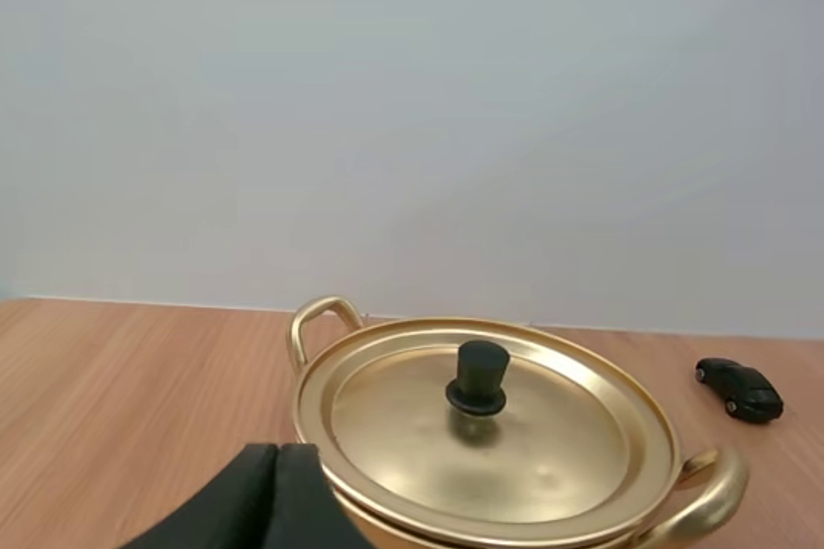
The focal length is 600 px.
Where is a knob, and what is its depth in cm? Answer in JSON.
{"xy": [476, 393], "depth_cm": 25.2}
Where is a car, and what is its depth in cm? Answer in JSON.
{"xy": [748, 393], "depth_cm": 38.2}
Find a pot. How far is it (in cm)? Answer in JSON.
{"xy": [506, 465], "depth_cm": 22.7}
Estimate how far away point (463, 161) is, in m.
0.438
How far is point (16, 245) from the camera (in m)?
0.498
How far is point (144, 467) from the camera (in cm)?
33.4
